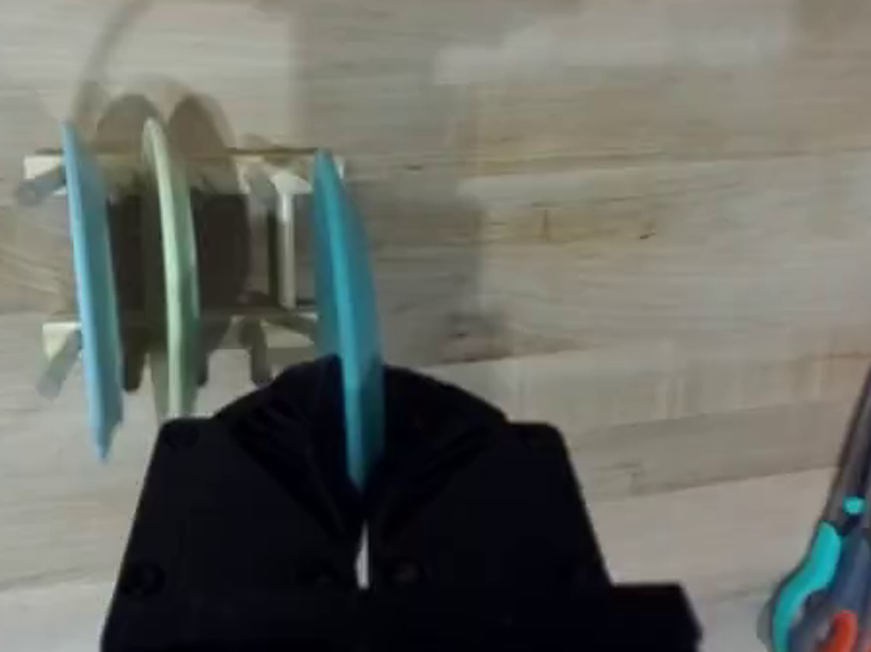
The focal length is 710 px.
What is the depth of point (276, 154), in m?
0.30
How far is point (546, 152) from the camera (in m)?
0.33
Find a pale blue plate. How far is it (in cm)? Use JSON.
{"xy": [90, 284], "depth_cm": 20.4}
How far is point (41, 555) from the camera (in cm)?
33.9
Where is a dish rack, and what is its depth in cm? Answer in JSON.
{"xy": [253, 206], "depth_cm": 30.8}
